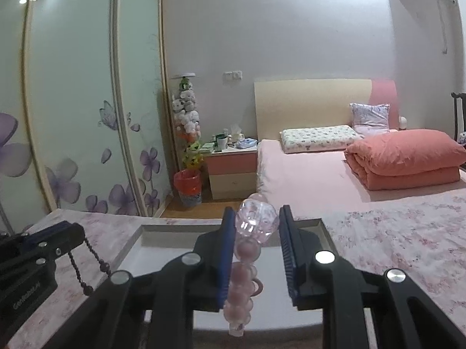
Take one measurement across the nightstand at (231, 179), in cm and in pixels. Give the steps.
Actual span ≈ 47.4 cm
Edges: (230, 147), (232, 198)
Span in the image = √((232 − 230)² + (198 − 147)²) = 51 px
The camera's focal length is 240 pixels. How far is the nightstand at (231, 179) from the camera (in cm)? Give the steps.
Depth = focal length × actual span ÷ span in the image = 240 × 47.4 ÷ 51 = 223.1 cm
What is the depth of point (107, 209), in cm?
124.5
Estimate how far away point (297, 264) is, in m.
0.073
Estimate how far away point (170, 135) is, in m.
2.287
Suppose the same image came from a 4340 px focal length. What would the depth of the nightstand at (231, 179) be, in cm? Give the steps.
Depth = focal length × actual span ÷ span in the image = 4340 × 47.4 ÷ 51 = 4033.6 cm
